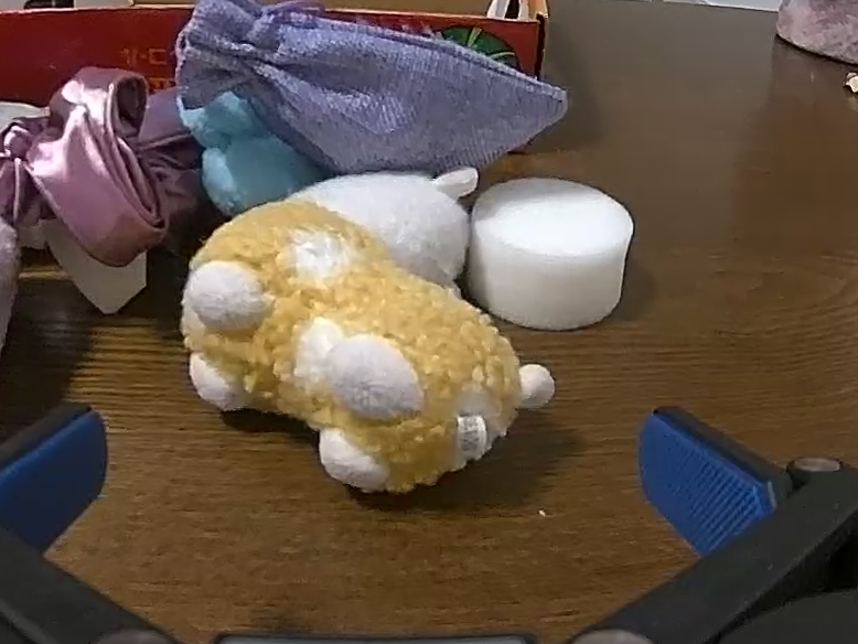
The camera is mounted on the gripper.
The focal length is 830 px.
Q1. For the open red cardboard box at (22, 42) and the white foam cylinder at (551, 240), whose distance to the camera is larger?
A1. the open red cardboard box

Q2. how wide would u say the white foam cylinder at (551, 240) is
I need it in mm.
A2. about 55 mm

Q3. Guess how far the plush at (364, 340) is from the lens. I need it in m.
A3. about 0.194 m

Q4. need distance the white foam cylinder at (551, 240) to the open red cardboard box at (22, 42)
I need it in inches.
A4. about 11.4 in

